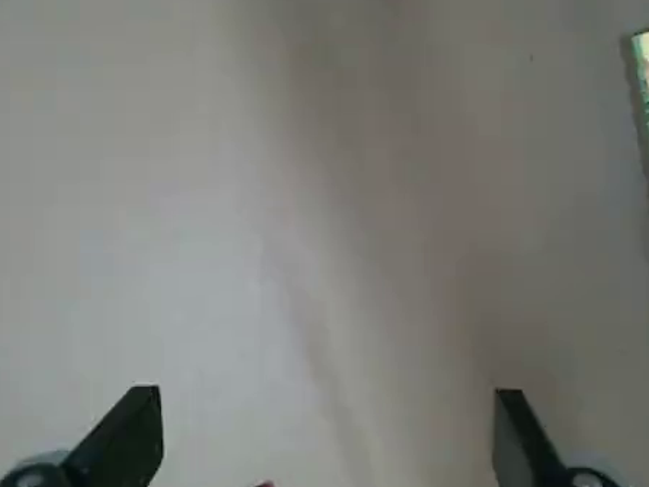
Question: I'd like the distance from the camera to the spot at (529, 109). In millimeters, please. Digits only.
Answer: 531

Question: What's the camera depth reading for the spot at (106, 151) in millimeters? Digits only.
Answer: 514

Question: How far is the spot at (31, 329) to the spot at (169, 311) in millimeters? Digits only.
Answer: 126

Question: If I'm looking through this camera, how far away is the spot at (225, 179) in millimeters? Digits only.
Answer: 526

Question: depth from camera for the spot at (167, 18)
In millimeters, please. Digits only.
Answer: 494

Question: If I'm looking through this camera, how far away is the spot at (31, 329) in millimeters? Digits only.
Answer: 544

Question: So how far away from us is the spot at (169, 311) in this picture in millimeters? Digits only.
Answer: 549

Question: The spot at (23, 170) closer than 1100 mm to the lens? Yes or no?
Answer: yes

